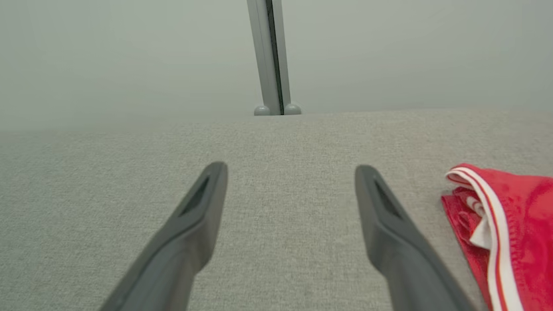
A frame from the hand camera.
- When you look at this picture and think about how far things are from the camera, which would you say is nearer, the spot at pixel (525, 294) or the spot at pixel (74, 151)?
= spot at pixel (525, 294)
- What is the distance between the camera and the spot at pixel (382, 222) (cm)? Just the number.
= 8
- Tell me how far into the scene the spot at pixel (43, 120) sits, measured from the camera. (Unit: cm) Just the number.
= 87
